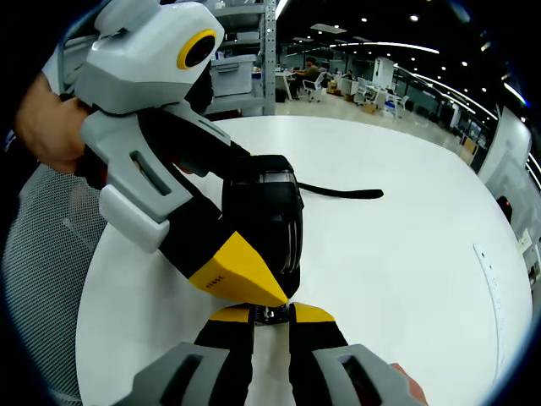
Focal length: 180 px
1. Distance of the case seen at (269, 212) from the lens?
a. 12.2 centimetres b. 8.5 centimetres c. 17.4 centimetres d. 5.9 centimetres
b
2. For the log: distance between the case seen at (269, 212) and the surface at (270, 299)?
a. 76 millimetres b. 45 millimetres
b
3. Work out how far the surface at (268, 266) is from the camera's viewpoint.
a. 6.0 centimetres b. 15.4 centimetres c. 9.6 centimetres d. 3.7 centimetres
c
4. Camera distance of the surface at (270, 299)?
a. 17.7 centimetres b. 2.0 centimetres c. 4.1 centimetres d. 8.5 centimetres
d
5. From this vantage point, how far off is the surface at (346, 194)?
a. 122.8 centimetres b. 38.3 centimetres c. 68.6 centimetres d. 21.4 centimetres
d
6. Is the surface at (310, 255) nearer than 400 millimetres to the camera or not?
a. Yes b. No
a
